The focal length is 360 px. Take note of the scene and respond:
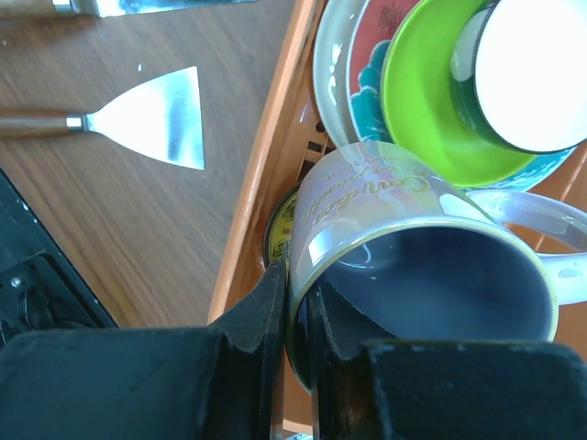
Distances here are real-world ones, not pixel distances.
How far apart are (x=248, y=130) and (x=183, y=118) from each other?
0.193 feet

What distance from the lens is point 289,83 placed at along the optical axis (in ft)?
0.565

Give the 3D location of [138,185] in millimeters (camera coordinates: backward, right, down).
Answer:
(-343, -155, -38)

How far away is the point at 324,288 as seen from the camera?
109mm

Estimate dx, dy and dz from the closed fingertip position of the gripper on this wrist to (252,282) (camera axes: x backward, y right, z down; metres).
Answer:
(-0.172, -0.041, 0.033)

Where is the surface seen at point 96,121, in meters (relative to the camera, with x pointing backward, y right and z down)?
(-0.319, -0.182, -0.093)

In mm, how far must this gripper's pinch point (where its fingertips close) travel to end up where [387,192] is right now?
50

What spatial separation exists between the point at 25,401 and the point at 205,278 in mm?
355

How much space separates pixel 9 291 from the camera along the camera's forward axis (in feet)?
1.153

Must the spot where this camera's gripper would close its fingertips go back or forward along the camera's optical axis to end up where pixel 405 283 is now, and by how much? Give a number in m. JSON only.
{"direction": "forward", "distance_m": 0.034}

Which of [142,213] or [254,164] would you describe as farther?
[142,213]

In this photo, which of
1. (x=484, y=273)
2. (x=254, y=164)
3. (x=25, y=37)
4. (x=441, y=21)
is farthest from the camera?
(x=25, y=37)

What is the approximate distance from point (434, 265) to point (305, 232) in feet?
0.274

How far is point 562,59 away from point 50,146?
0.406 m

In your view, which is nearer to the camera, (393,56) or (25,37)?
(393,56)

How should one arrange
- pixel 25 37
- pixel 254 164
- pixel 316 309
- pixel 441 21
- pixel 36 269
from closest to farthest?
pixel 316 309 → pixel 254 164 → pixel 441 21 → pixel 25 37 → pixel 36 269

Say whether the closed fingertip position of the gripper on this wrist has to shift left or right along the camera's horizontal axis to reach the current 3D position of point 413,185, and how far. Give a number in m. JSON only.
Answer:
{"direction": "right", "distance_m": 0.040}

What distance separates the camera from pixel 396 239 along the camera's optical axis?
20.8 centimetres

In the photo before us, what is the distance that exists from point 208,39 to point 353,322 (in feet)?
1.004

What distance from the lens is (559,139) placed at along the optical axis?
0.759ft

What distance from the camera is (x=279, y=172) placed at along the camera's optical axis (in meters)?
0.320

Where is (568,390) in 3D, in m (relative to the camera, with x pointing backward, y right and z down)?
(-0.031, 0.023, 0.014)

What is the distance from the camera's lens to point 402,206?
0.366ft

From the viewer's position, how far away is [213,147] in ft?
1.106

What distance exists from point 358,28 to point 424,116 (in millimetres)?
81

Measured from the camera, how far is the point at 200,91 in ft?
1.057
